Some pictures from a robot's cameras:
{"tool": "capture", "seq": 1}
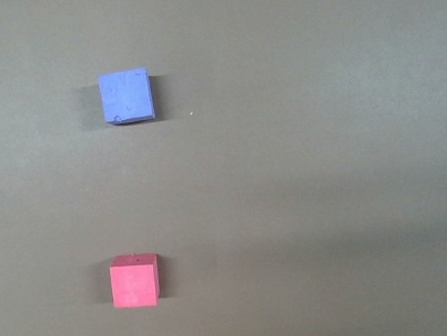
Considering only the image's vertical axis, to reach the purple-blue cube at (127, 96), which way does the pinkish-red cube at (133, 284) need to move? Up.
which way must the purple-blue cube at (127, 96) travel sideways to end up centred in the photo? Right.
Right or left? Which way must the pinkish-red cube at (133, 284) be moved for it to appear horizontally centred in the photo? Right.
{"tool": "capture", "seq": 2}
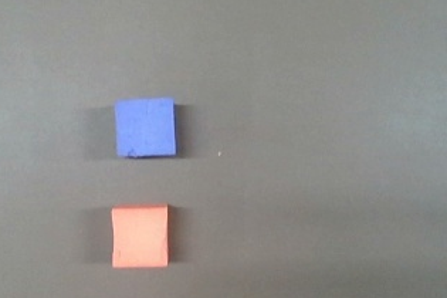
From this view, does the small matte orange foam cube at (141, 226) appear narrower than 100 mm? Yep.
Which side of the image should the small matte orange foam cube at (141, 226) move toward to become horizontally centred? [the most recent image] Right.
